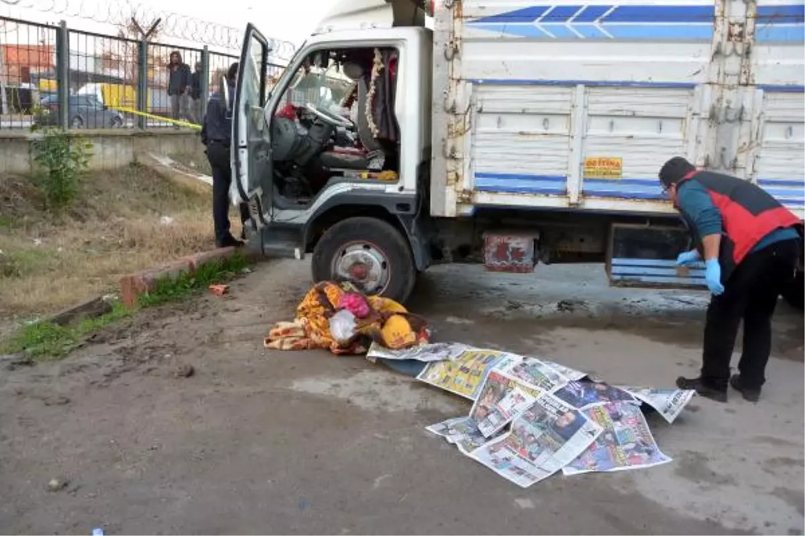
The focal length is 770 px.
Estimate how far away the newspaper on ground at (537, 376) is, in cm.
409.4
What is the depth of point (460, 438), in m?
3.900
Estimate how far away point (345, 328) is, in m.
5.164
